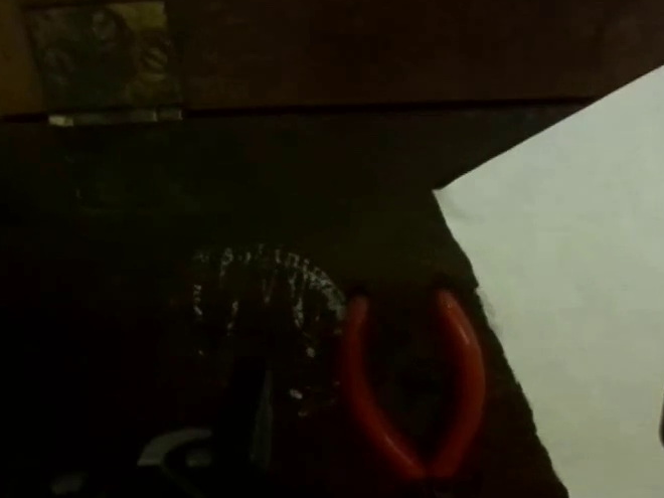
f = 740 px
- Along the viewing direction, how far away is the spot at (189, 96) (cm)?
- 21.6 centimeters
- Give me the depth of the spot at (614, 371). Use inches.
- 9.9 inches
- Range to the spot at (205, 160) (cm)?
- 22.6 centimeters
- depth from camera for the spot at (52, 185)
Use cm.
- 23.6 centimeters
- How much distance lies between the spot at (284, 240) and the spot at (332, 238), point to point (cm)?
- 1.6 centimeters
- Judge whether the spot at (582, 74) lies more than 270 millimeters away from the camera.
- no
